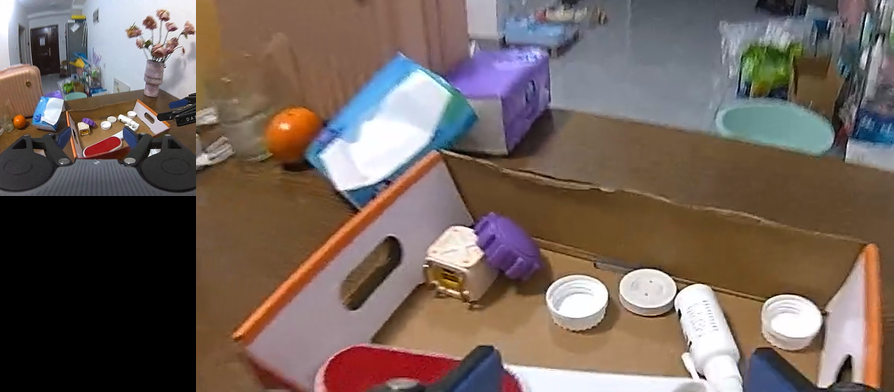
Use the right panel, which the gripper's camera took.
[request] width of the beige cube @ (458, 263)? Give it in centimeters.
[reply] 5.1 cm
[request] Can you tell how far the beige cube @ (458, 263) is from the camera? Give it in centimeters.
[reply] 38.8 cm
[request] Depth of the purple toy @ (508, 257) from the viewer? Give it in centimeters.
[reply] 39.5 cm
